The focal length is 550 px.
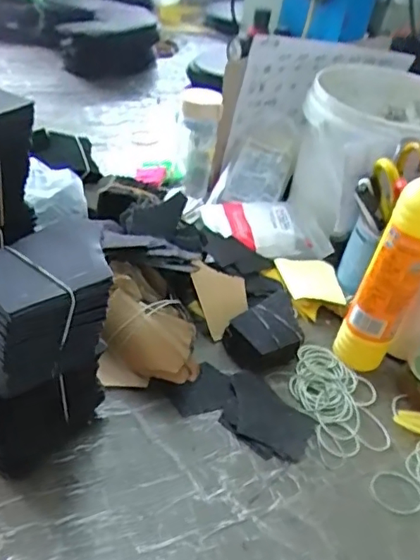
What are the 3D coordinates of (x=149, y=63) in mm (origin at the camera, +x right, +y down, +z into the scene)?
(-138, -482, 1284)

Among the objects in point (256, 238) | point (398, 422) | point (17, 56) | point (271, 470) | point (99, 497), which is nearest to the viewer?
point (99, 497)

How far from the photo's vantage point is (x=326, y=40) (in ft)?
2.801

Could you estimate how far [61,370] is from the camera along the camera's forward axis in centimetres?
41.4

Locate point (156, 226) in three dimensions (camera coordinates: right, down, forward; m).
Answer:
(-0.060, -0.057, 0.611)

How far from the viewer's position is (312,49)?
829 millimetres

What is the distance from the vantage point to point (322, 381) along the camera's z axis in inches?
23.07

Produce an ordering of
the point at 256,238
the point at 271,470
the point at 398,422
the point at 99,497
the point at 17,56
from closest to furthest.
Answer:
the point at 99,497 < the point at 271,470 < the point at 398,422 < the point at 256,238 < the point at 17,56

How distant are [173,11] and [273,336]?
122.7 cm

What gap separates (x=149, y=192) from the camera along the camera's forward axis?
77.2 centimetres

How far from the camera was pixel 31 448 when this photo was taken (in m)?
0.446

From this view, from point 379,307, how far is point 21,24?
1.138m

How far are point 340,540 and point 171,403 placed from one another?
0.190 m

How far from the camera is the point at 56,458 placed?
460mm

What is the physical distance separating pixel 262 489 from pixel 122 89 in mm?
929

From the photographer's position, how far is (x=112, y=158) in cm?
95.1

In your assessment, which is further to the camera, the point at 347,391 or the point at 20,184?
the point at 347,391

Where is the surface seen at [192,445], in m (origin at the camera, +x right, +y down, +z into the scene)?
(-0.016, 0.152, 0.498)

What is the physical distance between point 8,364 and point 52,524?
0.478ft

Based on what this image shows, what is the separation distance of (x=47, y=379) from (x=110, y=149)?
63.1 cm

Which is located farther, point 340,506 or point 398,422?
point 398,422

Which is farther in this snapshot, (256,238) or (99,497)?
(256,238)

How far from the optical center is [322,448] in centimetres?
52.5
